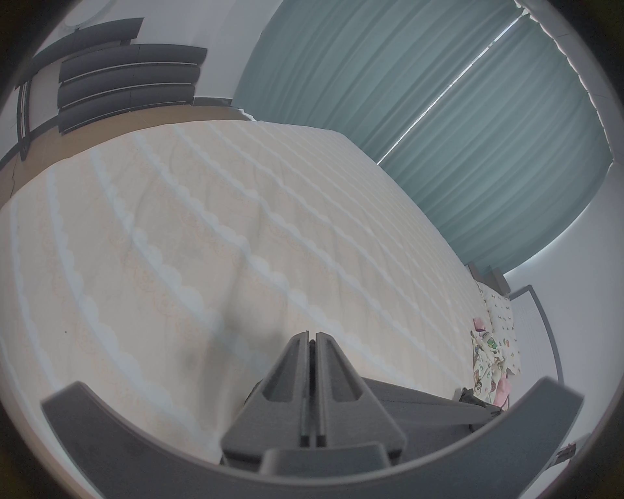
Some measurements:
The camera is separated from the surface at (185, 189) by 176 millimetres.
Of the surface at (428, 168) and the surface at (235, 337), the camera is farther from the surface at (428, 168).
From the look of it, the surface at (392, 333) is 231 millimetres from the camera.
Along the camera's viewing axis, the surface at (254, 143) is 324 millimetres out.
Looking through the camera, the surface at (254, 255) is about 184 millimetres away.
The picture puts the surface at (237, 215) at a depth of 200 millimetres.
